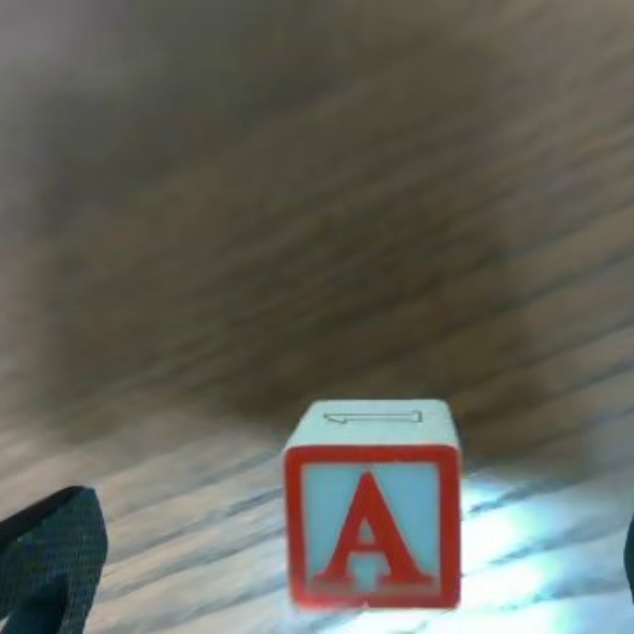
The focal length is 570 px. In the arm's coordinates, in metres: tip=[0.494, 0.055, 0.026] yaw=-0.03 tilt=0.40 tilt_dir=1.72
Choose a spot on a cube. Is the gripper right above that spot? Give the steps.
Cube: at (374, 525)
Where the gripper would land: (354, 520)
Gap right in the picture ~ 0.003 m
Gap up in the picture ~ 0.000 m
Picture right, in the arm's axes = (cos(yaw), sin(yaw)) = (cos(-0.03), sin(-0.03)) = (1.000, -0.030)
Picture up, in the arm's axes = (-sin(yaw), cos(yaw)) = (0.030, 1.000)
Move = gap right * picture right + gap up * picture up = 0.003 * (1.000, -0.030) + 0.000 * (0.030, 1.000) = (0.003, 0.000) m
Goal = tip + move = (0.494, 0.055) + (0.003, 0.000) = (0.497, 0.055) m
Length of the move = sqrt(0.003**2 + 0.000**2) = 0.003 m
Lined up (within 0.02 m)? 0.003 < 0.02, so yes
